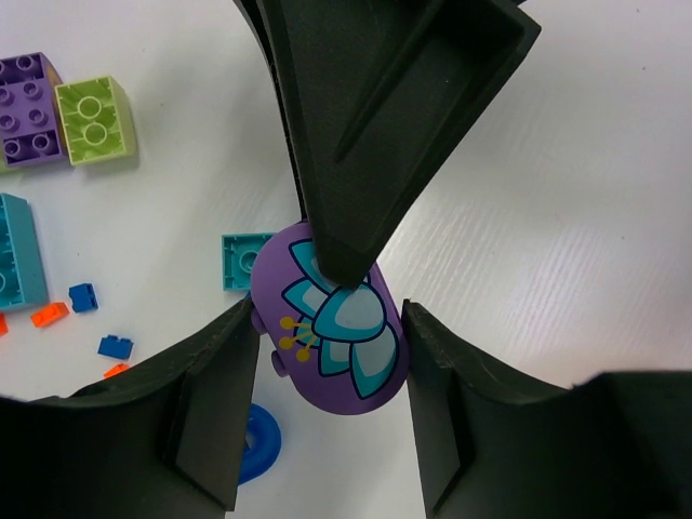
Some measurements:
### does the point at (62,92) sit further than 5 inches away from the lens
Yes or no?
yes

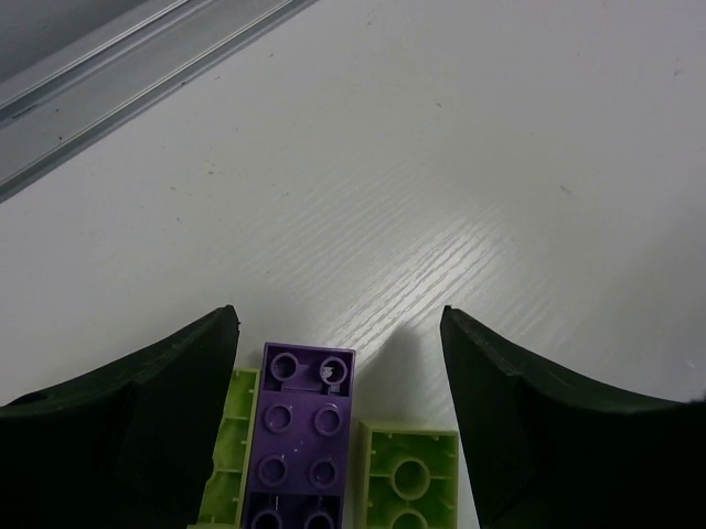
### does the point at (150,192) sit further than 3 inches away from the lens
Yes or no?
yes

